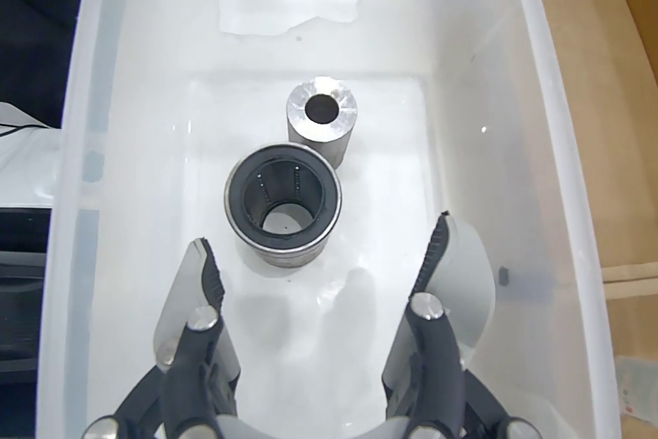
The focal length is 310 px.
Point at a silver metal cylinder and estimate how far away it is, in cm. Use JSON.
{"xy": [321, 110], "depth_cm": 17.0}
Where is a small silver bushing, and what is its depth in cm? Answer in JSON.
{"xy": [283, 201], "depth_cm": 19.5}
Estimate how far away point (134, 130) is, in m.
0.157
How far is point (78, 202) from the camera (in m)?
0.105
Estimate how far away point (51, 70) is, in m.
0.427
